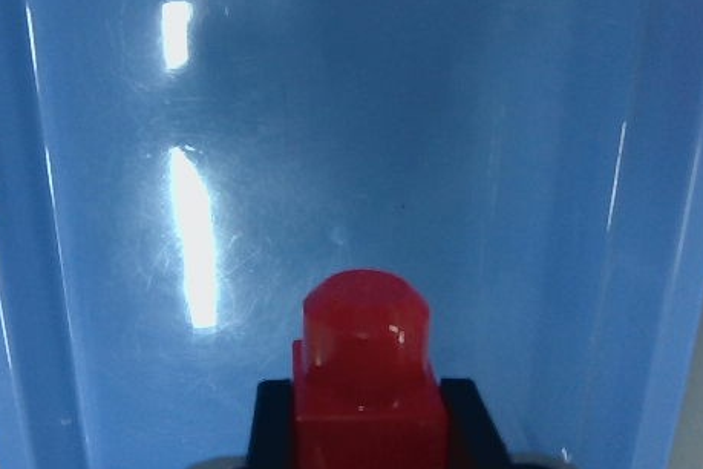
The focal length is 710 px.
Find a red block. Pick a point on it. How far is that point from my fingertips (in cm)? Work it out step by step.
Where the fingertips would meet: pixel (365, 423), depth ≈ 16.0 cm
Red block: pixel (365, 391), depth ≈ 14.1 cm
Ahead = object depth - fingertip depth = 14.1 - 16.0 = -1.9 cm
Right of the fingertips ≈ -0.2 cm
Down from the fingertips ≈ -1.3 cm
Distance = √(ahead² + right² + down²) = √((-1.9)² + (-0.2)² + (-1.3)²) = 2.3 cm
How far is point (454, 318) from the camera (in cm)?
29.2
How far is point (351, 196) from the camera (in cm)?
27.1
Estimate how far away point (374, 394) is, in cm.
14.0
